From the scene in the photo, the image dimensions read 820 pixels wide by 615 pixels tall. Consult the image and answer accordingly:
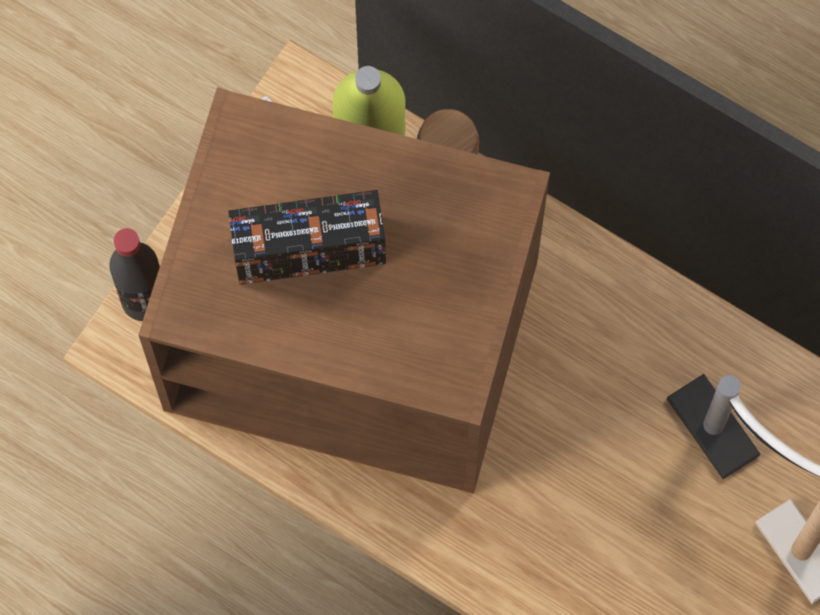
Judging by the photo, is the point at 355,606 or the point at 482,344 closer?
the point at 482,344

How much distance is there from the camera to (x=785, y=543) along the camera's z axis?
11.036ft

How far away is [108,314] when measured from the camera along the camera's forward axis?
11.379 ft

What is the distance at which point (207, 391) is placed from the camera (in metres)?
3.425

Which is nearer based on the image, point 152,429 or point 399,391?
point 399,391

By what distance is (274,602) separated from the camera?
157.54 inches

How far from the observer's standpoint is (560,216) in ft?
11.506

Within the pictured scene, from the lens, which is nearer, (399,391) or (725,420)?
(399,391)

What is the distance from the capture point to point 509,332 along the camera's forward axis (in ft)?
10.562

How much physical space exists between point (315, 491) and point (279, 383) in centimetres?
19.7

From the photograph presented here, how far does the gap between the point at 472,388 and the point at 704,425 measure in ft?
1.400

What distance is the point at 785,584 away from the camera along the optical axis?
3.364m

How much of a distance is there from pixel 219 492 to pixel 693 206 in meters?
0.844

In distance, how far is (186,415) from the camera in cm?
341.9

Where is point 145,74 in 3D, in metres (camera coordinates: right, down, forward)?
(-0.410, -0.361, 4.250)

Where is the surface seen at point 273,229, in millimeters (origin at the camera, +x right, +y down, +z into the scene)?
(-152, -87, 3060)

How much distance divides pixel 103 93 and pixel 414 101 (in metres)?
0.523

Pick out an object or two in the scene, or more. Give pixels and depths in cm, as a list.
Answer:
- box [307, 237]: 305.7 cm
